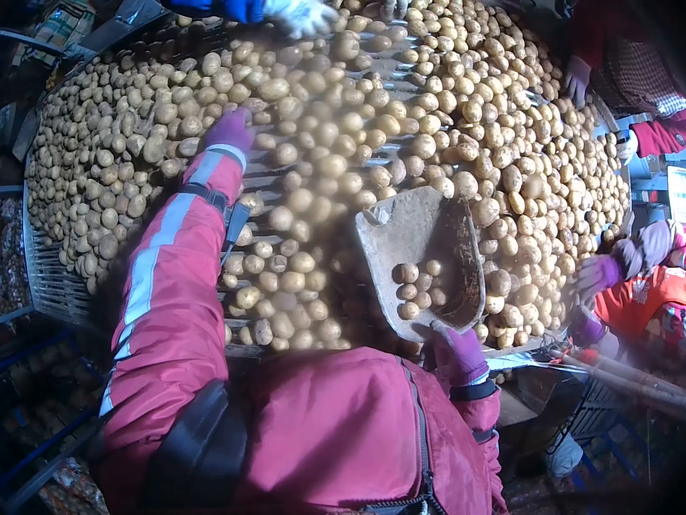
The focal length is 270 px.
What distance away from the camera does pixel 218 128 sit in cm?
39.3

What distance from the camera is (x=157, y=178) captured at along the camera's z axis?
1.553ft

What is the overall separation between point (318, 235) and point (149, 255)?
1.016ft

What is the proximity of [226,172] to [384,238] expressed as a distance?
0.895ft

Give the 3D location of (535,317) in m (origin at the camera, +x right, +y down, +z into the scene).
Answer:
(0.449, 0.134, 0.480)

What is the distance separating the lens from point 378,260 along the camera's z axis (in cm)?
42.4

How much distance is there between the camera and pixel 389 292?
16.89 inches

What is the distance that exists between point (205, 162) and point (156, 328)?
264mm

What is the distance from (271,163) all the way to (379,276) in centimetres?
31.1

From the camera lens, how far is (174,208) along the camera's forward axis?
282 millimetres

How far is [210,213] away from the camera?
1.051 feet

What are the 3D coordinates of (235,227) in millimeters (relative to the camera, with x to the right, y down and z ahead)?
(-165, -47, 384)

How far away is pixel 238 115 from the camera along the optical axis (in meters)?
0.412

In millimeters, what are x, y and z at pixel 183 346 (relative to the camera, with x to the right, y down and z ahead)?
(-134, 76, 187)

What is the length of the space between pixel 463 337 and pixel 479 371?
0.062m

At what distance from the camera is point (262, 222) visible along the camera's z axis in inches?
20.42

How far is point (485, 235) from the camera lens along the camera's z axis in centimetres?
44.2
